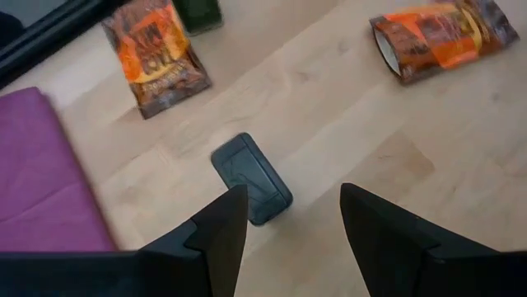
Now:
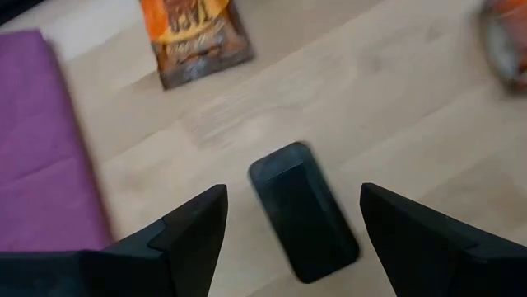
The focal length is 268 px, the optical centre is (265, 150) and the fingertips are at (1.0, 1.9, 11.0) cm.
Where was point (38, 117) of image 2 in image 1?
[41, 156]
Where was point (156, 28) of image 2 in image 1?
[132, 73]
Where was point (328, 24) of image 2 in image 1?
[264, 52]
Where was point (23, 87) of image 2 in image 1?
[26, 133]
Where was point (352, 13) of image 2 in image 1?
[281, 42]
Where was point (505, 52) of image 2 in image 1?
[390, 56]
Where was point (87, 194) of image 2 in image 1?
[90, 210]
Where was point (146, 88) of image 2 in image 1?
[129, 120]
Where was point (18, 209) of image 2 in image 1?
[32, 232]
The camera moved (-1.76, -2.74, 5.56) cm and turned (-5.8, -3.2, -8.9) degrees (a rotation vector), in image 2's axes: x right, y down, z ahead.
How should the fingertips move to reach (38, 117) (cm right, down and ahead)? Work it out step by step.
In image 1: (41, 156)
Lens distortion: small
Corrected for the turn = (41, 156) rotated by (5.8, 3.2, 8.9) degrees = (67, 97)
Shift in x = 67 − 38 = 29 px
Pixels from centre = 67 − 265 = -198 px
Depth = (focal length × move right − pixels from centre × move ahead) / shift = (268 × (-1.76) − (-198) × 5.56) / 29 = (-471.68 − (-1100.88)) / 29 = 629.2 / 29 = 21.7 cm
Right of the camera ≈ -18.7 cm
Down from the camera ≈ -2.7 cm
Offset = (right, down, depth) − fingertips = (-18.7, -2.7, 21.7) − (1.0, 1.9, 11.0) = (-19.7, -4.6, 10.7) cm
Would the fingertips close on that exact spot? no
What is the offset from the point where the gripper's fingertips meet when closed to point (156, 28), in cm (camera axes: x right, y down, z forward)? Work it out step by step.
In image 1: (132, 73)
Lens distortion: small
Corrected for the turn = (132, 73) rotated by (5.8, 3.2, 8.9) degrees = (161, 26)
Shift in x = 161 − 156 = 5 px, too small to triangulate
Estimated depth ≈ 21.7 cm
Right of the camera ≈ -9.0 cm
Down from the camera ≈ -10.0 cm
Offset = (right, down, depth) − fingertips = (-9.0, -10.0, 21.7) − (1.0, 1.9, 11.0) = (-10.0, -11.9, 10.7) cm
Would the fingertips close on that exact spot? no
